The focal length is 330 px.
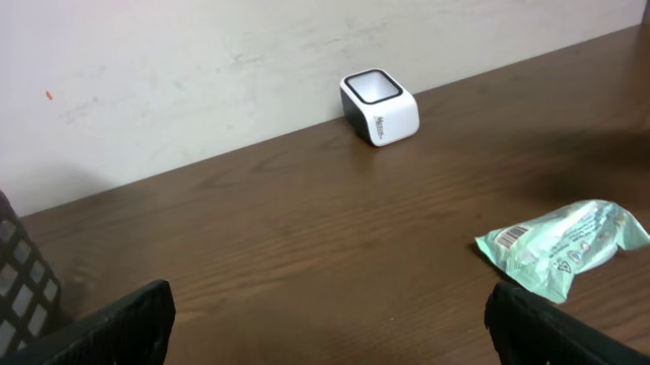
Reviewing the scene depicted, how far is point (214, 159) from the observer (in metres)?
0.563

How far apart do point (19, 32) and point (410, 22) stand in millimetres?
581

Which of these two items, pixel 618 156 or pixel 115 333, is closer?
pixel 115 333

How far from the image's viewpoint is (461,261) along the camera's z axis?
29.9cm

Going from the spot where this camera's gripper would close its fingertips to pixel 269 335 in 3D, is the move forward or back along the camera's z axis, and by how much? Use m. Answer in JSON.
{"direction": "forward", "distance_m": 0.174}

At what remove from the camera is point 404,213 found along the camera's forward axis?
36.7 centimetres

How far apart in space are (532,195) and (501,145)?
11.6cm

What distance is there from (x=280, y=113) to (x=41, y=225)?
400 mm

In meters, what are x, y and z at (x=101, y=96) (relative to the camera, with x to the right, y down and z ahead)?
(-0.334, -0.128, 0.483)

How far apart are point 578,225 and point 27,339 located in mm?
443

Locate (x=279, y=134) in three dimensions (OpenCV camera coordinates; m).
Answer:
(-0.086, -0.089, 0.601)

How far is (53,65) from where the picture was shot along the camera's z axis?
44.8 cm

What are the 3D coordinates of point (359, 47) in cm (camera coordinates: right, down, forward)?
(5.6, -23.9, 57.8)

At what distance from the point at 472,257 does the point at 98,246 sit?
1.430 ft

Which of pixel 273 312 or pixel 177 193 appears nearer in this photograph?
pixel 273 312

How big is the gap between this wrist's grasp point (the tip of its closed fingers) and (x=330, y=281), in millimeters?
218

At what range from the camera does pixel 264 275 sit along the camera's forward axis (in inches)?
12.78

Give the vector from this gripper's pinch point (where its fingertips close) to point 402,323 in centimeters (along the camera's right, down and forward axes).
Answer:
(6.0, 7.7, 16.3)

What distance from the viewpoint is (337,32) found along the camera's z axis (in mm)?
556

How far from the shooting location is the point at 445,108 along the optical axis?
579 millimetres

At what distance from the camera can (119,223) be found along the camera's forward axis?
0.448 m

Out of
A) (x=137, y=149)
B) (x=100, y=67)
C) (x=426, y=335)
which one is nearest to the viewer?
(x=426, y=335)

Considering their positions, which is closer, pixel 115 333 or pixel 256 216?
pixel 115 333

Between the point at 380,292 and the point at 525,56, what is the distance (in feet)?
2.234

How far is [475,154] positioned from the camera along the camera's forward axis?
441 mm

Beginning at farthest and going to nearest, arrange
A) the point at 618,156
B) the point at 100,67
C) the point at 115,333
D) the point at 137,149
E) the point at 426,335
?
1. the point at 137,149
2. the point at 100,67
3. the point at 618,156
4. the point at 426,335
5. the point at 115,333

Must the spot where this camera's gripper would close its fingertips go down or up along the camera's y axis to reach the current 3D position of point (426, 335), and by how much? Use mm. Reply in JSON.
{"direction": "down", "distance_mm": 81}
